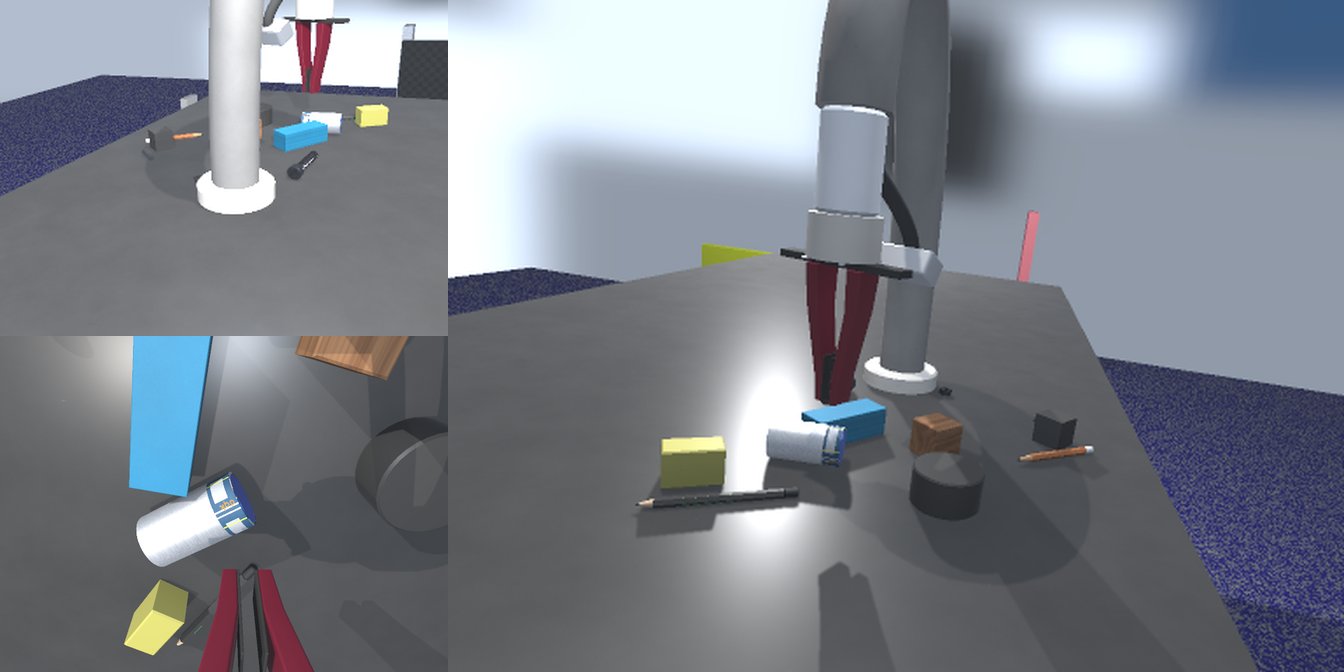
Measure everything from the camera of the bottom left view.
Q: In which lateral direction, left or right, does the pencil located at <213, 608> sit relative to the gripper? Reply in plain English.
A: It's left for the pencil located at <213, 608>.
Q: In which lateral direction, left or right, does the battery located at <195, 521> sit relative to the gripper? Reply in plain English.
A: It's left for the battery located at <195, 521>.
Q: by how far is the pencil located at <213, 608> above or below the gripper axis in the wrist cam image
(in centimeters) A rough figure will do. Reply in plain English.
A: That's 8 cm down, gripper frame.
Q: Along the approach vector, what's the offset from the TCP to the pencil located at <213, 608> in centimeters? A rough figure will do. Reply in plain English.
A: Estimated 6 cm.
